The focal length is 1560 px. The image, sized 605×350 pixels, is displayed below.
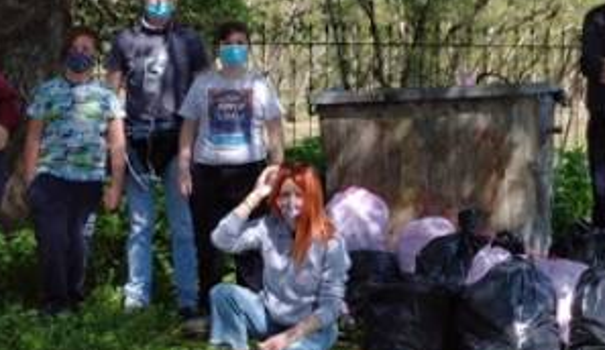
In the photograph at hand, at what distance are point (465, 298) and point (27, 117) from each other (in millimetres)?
3227

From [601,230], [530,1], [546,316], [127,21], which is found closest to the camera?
[546,316]

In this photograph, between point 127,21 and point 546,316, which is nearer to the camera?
point 546,316

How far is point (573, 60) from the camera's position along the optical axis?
1555 cm

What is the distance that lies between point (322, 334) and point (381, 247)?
75.4 inches

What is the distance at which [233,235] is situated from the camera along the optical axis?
6.98 metres

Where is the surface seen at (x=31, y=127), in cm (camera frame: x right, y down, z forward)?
(-138, -25, 819)

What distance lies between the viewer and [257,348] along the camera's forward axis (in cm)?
689

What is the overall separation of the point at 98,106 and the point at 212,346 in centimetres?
149

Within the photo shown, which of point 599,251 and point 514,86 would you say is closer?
point 599,251

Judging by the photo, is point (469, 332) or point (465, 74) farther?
point (465, 74)

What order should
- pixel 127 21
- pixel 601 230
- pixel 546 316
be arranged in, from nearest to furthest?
1. pixel 546 316
2. pixel 601 230
3. pixel 127 21

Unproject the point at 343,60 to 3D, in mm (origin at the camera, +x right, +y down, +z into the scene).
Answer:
(357, -1008, 13706)

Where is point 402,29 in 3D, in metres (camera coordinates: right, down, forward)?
(0.95, -1.38, 14.80)

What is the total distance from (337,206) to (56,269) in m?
1.56

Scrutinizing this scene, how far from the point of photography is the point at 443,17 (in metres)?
14.8

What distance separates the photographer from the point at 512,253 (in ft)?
24.8

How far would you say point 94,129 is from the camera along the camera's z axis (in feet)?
26.7

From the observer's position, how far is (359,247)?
28.0ft

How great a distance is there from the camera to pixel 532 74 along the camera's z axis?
14894 mm

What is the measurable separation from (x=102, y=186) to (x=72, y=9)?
221 centimetres

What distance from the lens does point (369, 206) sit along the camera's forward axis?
875 cm

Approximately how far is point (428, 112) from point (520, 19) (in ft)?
21.0
